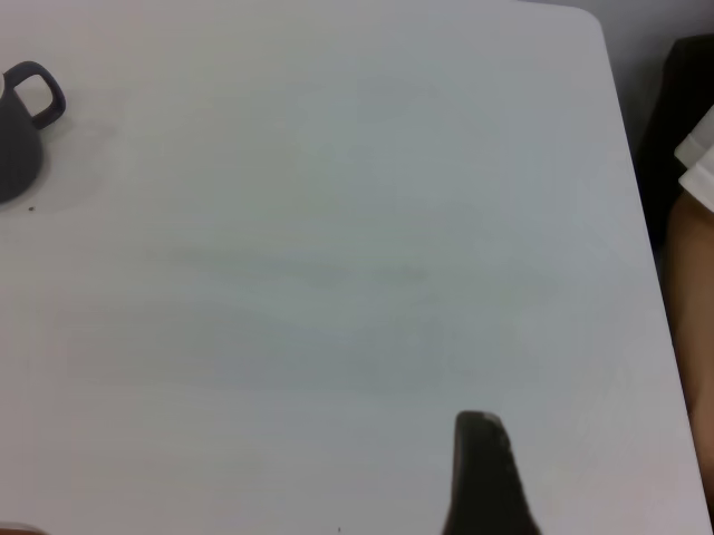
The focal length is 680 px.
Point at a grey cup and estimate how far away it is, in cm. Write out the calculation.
Location: (17, 134)
Edges: (32, 61), (32, 183)
Size in pixels = 183 − 61 = 122 px
Real size ≈ 9.6 cm
Distance = focal length × real size ÷ size in pixels = 680 × 9.6 ÷ 122 = 53.5 cm
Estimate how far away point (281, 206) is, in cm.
56.7
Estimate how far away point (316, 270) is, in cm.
53.7
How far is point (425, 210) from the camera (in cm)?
57.5
